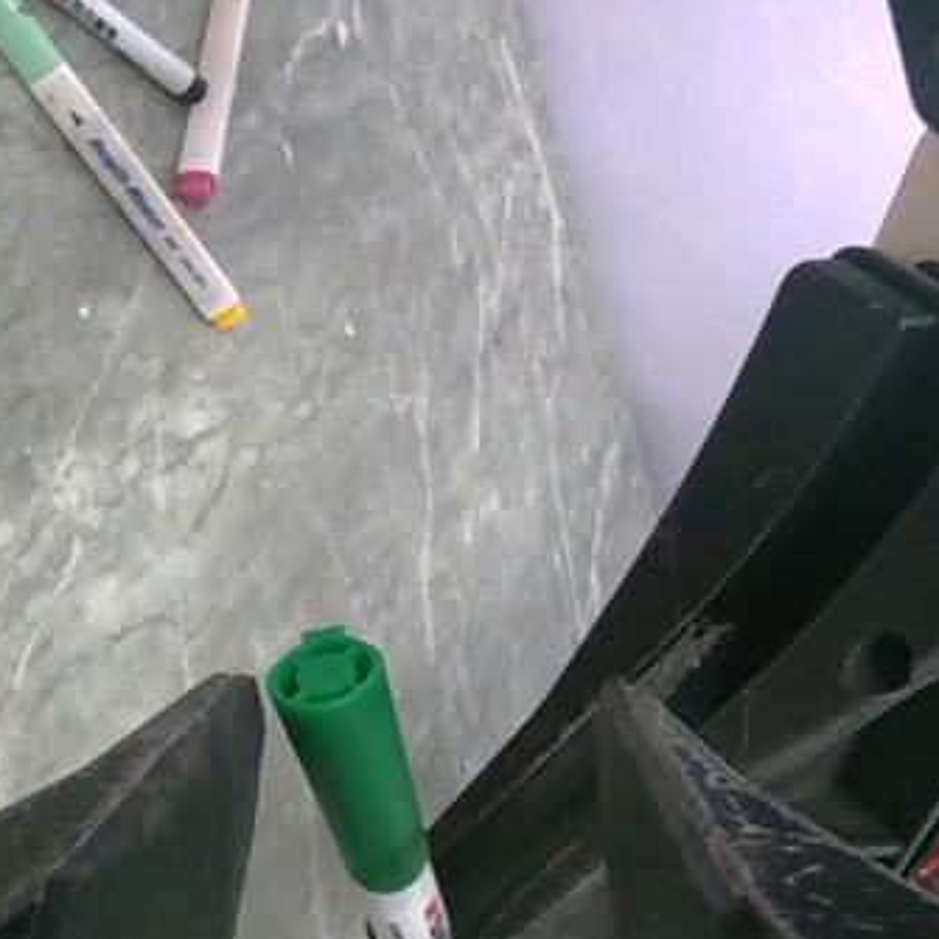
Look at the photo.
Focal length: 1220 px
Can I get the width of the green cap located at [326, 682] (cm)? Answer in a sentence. A grasp on the green cap located at [326, 682] requires a jaw opening of about 1.1 centimetres.
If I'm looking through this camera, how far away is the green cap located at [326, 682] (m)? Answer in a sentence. The green cap located at [326, 682] appears at a camera distance of 0.125 metres.
